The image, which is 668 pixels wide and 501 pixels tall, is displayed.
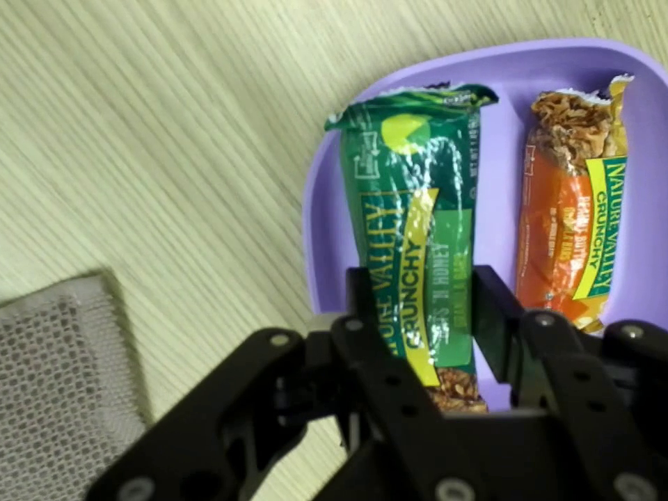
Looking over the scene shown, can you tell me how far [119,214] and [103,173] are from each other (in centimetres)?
1.9

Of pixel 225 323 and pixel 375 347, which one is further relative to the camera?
pixel 225 323

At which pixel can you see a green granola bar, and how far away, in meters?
(408, 160), 0.146 meters

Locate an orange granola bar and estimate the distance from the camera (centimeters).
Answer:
(556,223), 23.2 centimeters

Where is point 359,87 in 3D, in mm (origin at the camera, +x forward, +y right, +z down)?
(229, 11, -74)

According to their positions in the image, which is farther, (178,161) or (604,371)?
(178,161)

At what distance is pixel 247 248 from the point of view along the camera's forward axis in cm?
24.1

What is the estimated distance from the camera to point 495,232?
0.845 ft

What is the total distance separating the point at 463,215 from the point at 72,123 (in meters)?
0.167

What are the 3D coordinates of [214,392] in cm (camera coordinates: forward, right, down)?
(10.2, -2.4, 2.8)

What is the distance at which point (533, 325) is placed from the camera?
0.402ft

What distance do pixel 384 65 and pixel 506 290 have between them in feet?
0.415

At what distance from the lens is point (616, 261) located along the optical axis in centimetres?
27.3

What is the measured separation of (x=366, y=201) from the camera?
0.497 ft

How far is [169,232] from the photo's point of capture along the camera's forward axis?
0.233 metres

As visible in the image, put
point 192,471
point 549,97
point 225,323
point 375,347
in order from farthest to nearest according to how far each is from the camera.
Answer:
point 225,323 > point 549,97 > point 375,347 > point 192,471

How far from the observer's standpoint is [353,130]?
0.146 m

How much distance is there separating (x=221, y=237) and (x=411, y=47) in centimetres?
12.2

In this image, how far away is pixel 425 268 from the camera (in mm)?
157
